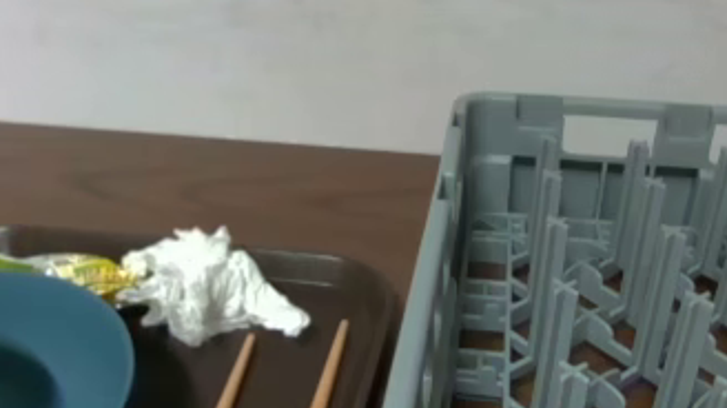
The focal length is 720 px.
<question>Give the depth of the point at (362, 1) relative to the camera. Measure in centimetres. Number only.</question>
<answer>57.6</answer>
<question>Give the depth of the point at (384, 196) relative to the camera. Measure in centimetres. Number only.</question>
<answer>55.2</answer>
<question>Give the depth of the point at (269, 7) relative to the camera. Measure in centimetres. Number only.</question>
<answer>59.5</answer>
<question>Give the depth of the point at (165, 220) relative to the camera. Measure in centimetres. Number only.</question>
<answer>52.3</answer>
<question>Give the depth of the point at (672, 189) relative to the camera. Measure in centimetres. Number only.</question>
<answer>44.6</answer>
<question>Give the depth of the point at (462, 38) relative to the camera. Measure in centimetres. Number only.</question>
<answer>57.1</answer>
